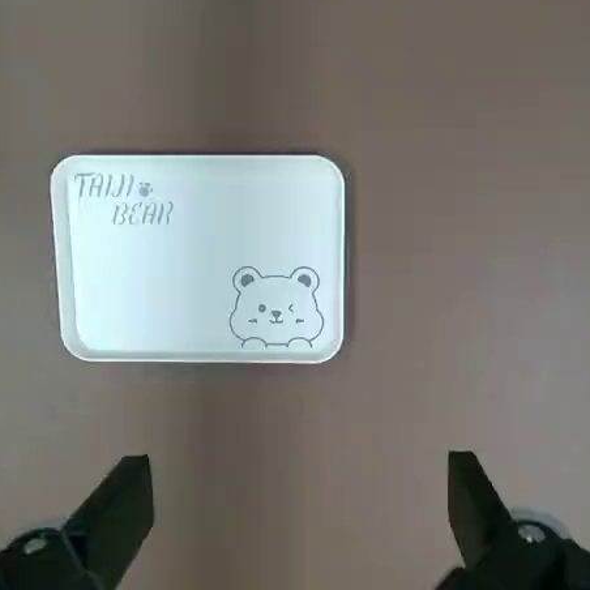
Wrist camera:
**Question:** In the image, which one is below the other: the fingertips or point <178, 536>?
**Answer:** point <178, 536>

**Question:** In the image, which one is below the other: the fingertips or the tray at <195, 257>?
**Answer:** the fingertips

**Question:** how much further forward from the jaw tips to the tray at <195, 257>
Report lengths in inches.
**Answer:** 15.5 inches

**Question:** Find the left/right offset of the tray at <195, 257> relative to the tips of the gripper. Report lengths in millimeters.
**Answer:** left: 140 millimeters

